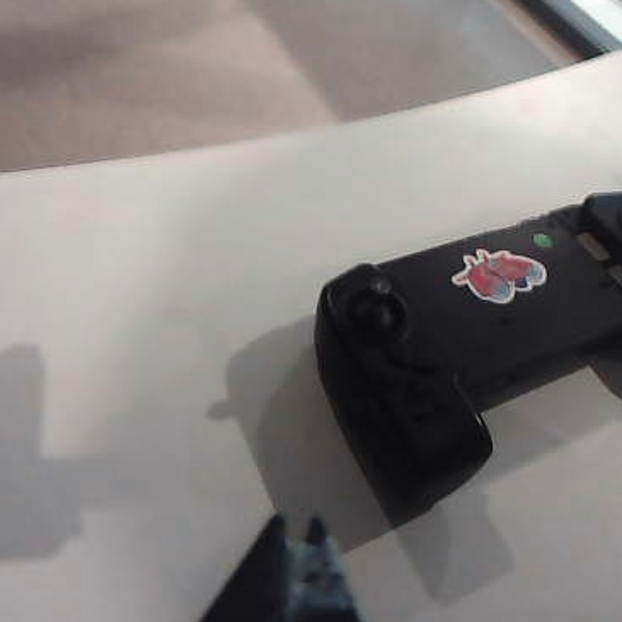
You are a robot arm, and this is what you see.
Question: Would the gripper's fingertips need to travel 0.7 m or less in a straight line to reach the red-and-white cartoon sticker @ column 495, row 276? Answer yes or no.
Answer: Yes.

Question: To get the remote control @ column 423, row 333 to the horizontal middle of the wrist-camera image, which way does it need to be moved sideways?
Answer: left

